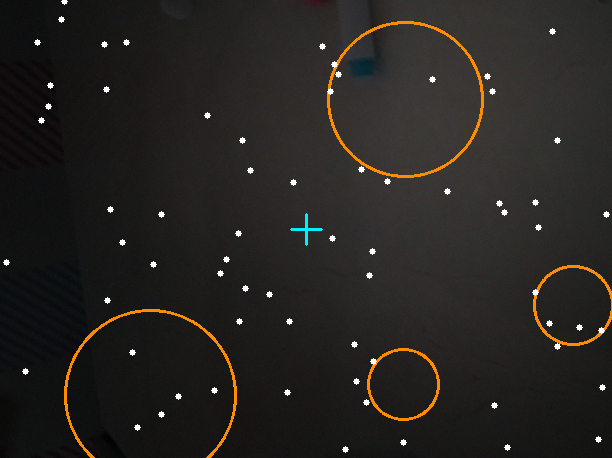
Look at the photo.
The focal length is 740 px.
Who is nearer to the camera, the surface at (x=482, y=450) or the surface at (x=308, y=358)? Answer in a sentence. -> Checking the surface at (x=482, y=450) against the surface at (x=308, y=358), the one with less depth is the surface at (x=482, y=450).
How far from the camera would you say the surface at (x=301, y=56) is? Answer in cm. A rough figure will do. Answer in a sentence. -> Along the camera's viewing axis, the surface at (x=301, y=56) is 27 centimeters out.
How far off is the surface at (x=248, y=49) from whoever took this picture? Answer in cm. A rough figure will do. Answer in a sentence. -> The distance from the camera to the surface at (x=248, y=49) comes out to 31 centimeters.
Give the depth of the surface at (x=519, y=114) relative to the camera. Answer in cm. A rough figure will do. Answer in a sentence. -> Seen from the camera, the surface at (x=519, y=114) lies at a depth of 19 centimeters.
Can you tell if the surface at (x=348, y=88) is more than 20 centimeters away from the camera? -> Yes
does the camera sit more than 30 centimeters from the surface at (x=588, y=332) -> No
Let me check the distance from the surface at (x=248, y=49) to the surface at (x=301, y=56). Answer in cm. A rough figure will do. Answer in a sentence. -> A straight line from the surface at (x=248, y=49) to the surface at (x=301, y=56) would be 4 centimeters long.
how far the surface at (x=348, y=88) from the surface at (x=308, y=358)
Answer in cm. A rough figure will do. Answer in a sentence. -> The Euclidean distance from the surface at (x=348, y=88) to the surface at (x=308, y=358) measures 12 centimeters.
